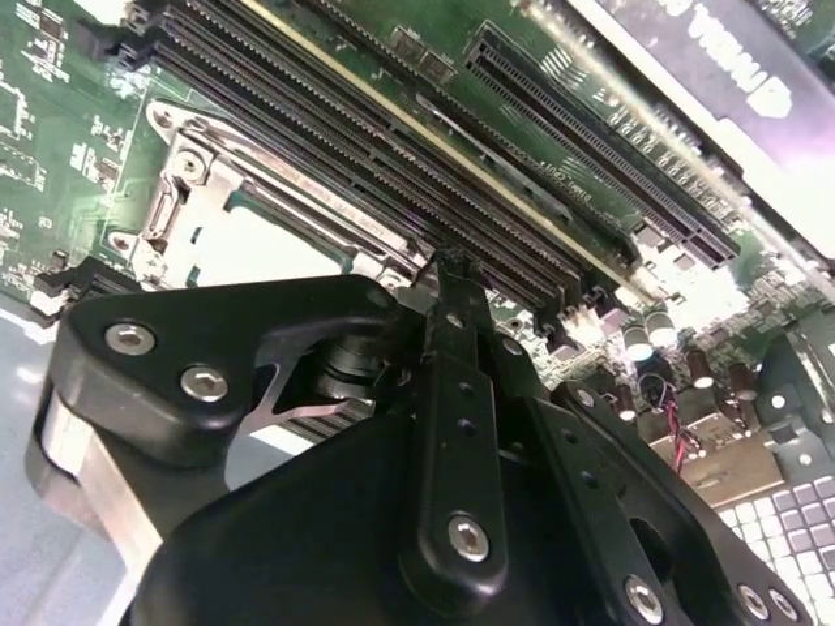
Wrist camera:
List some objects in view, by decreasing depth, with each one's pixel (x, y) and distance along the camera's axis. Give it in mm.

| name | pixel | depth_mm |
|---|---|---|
| black capacitor | [58, 258] | 187 |
| black capacitor | [625, 407] | 184 |
| black capacitor | [741, 378] | 173 |
| black capacitor | [702, 377] | 167 |
| perforated metal panel | [792, 531] | 151 |

